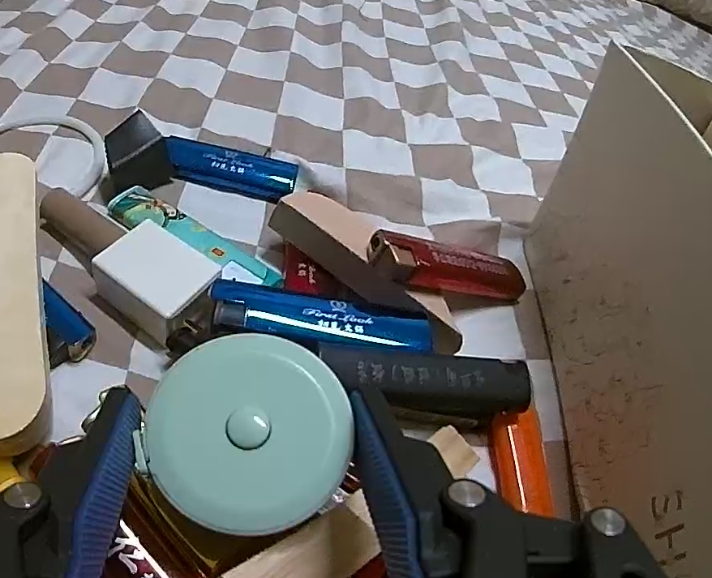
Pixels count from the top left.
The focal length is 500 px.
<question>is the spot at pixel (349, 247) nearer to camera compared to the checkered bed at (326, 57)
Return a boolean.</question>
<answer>true</answer>
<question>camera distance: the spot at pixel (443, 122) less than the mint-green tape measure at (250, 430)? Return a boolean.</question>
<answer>false</answer>
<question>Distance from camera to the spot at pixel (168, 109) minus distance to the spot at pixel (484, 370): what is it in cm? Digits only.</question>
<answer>8.3</answer>
